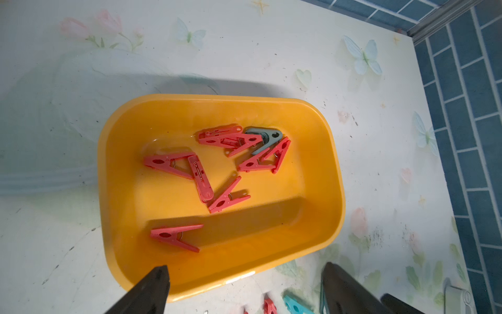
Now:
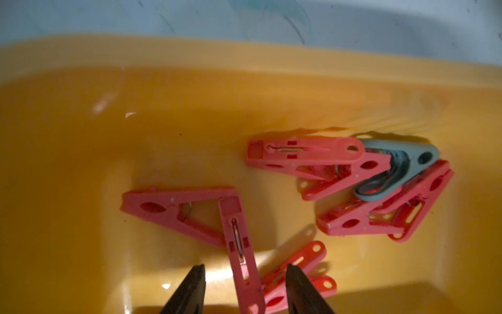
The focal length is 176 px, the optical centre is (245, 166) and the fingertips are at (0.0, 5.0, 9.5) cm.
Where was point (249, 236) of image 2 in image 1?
[204, 170]
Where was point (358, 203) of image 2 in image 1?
[252, 156]
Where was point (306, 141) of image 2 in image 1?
[221, 129]
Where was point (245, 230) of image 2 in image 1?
[201, 167]
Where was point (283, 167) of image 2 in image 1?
[214, 142]
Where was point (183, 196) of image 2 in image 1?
[171, 155]
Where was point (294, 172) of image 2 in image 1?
[220, 144]
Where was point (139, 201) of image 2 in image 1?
[152, 158]
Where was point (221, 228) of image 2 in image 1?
[190, 168]
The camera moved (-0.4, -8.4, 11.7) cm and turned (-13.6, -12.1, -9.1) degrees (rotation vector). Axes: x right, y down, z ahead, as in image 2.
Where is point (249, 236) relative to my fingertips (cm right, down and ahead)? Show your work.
Match in image 1: (204, 170)
Lens distortion: small
Corrected for the turn = (204, 170) rotated by (13.6, 12.1, 9.1) degrees = (245, 124)
Parallax in y = 124 - 236 = -112 px
Pixels from centre = 124 - 166 = -42 px
Depth = (focal length · move down - pixels from centre · move ahead) / parallax = (176 · (-8.4) - (-42) · 11.7) / (-112) = (-1478.4 - (-491.4)) / (-112) = -987 / (-112) = 8.8 cm
Right of the camera ≈ 0.2 cm
Down from the camera ≈ 3.3 cm
Offset = (right, down, depth) - fingertips = (0.2, 3.3, 8.8) - (0.0, 5.0, 9.5) = (0.2, -1.7, -0.7) cm
Would closing now pinch that exact spot? no
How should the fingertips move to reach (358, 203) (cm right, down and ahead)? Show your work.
Match in image 1: (252, 156)
Lens distortion: small
Corrected for the turn = (252, 156) rotated by (13.6, 12.1, 9.1) degrees = (296, 116)
Parallax in y = 116 - 203 = -87 px
Pixels from centre = 116 - 166 = -50 px
Depth = (focal length · move down - pixels from centre · move ahead) / parallax = (176 · (-8.4) - (-50) · 11.7) / (-87) = (-1478.4 - (-585)) / (-87) = -893.4 / (-87) = 10.3 cm
Right of the camera ≈ 6.6 cm
Down from the camera ≈ 2.0 cm
Offset = (right, down, depth) - fingertips = (6.6, 2.0, 10.3) - (0.0, 5.0, 9.5) = (6.6, -3.0, 0.8) cm
Would closing now pinch that exact spot? no
